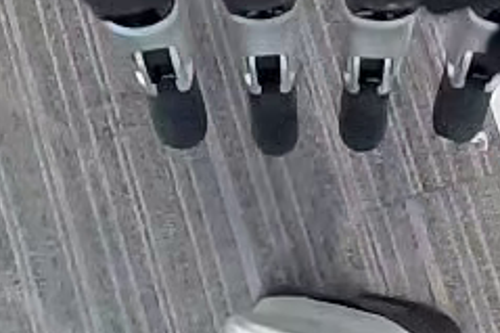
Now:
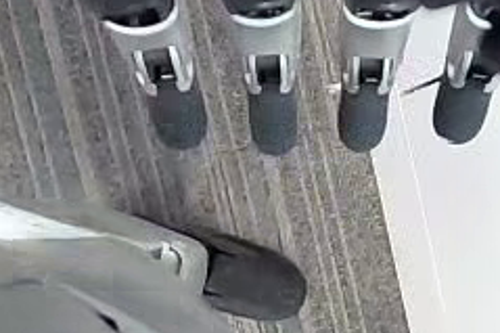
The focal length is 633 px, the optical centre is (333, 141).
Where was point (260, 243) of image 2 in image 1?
[411, 299]
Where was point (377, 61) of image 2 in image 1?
on the gripper
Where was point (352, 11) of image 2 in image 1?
on the gripper
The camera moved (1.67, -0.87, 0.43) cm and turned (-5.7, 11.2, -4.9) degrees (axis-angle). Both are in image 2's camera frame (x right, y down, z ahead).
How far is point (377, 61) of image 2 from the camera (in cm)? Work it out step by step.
Match in image 1: it moves with the camera, so can't triangulate
Depth by eye ≈ 18.6 cm
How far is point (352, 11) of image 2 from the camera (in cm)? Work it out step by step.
Match in image 1: it moves with the camera, so can't triangulate
Depth by eye ≈ 16.1 cm
